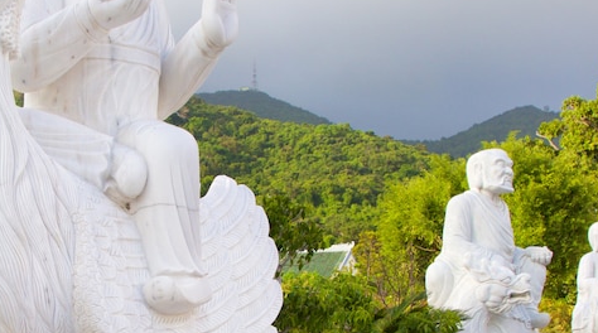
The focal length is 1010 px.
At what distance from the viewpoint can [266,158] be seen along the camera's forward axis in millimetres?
36574

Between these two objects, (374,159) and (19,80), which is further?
(374,159)

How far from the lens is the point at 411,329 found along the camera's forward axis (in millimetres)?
5461

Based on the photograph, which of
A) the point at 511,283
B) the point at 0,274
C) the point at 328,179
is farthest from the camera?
the point at 328,179

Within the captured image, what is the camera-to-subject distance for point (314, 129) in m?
41.3

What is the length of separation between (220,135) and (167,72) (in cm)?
3209

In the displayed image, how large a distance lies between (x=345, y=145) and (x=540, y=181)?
18538 mm

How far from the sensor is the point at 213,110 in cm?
3878

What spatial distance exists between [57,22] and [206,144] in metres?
27.8

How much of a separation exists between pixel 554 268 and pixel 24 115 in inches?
807

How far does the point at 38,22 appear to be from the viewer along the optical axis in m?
2.75

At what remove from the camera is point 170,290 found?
7.97 feet

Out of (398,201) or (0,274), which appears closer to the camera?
(0,274)

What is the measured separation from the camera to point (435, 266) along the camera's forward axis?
6135 millimetres

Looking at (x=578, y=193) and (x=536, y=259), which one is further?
(x=578, y=193)

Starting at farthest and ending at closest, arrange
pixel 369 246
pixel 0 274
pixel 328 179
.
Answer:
pixel 328 179 > pixel 369 246 > pixel 0 274

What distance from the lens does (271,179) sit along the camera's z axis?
32741 mm

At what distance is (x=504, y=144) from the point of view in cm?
2498

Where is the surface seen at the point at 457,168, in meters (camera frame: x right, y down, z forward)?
(3.56, 0.05, 22.79)

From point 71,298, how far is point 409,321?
3383 millimetres

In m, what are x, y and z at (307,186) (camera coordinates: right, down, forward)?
(0.27, 0.66, 33.76)

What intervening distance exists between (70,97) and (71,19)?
278mm

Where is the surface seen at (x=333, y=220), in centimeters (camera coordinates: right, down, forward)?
(113, 175, 3283)
